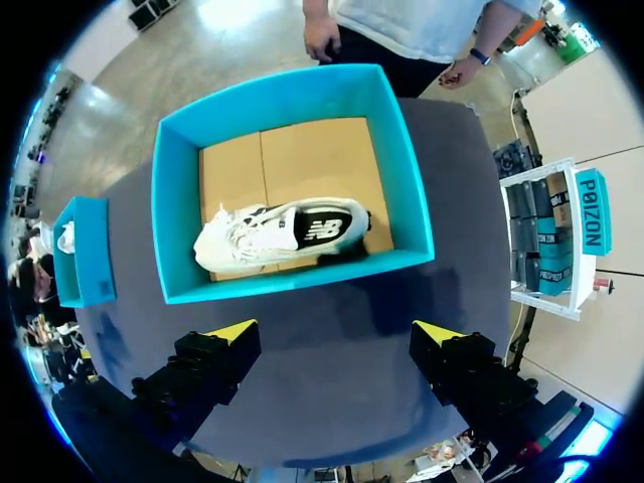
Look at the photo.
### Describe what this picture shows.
A two-jaw robot gripper faces a dark table with a white New Balance sneaker in a teal box, a smaller teal box to the left, a person standing behind and a white rack of boxes on the right.

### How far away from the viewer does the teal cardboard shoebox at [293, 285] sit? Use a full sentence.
The camera sees the teal cardboard shoebox at [293, 285] at a depth of 23.0 cm.

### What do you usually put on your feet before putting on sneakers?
Socks

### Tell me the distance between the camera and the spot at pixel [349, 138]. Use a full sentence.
The camera is separated from the spot at pixel [349, 138] by 36.4 cm.

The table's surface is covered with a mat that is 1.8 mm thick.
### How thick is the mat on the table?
1.8 mm

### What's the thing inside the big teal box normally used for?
It's worn on the foot for walking or sports.

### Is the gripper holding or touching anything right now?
No, the jaws are open and empty.

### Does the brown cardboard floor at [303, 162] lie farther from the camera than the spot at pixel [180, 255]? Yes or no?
Yes

